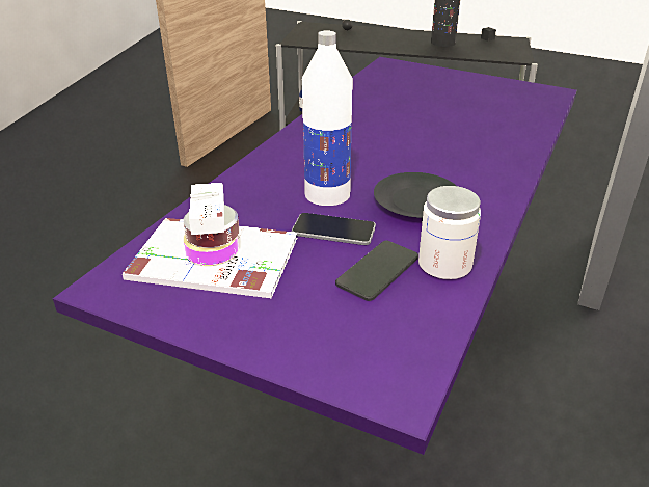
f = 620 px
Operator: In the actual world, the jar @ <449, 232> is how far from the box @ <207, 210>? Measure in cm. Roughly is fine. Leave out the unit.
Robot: 37
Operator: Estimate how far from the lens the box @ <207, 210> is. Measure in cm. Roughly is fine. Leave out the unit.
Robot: 94
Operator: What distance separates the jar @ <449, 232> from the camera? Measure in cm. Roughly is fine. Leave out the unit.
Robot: 92
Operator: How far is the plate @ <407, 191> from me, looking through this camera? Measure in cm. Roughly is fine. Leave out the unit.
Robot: 120
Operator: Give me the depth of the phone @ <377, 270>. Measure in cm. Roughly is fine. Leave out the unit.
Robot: 99
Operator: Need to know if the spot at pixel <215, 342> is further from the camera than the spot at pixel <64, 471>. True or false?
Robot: False
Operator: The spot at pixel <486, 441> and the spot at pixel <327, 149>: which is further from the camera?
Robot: spot at pixel <486, 441>
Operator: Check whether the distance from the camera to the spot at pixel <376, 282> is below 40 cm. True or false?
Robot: False
